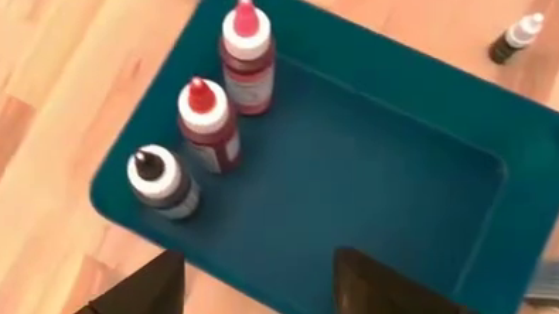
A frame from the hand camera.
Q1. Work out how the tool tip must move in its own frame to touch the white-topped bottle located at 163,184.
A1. It's 0.042 meters to the left, 0.026 meters down and 0.138 meters forward.

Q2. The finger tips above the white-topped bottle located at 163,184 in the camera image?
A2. Nope.

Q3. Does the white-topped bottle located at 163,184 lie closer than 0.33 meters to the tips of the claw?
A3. Yep

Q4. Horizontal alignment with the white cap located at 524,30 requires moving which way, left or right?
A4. Right, no doubt.

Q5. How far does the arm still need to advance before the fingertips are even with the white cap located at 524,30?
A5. About 0.235 meters.

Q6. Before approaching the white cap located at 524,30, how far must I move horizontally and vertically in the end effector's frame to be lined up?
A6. Aligning the claw with the white cap located at 524,30 in the tool frame takes 0.198 meters to the right and 0.053 meters up.

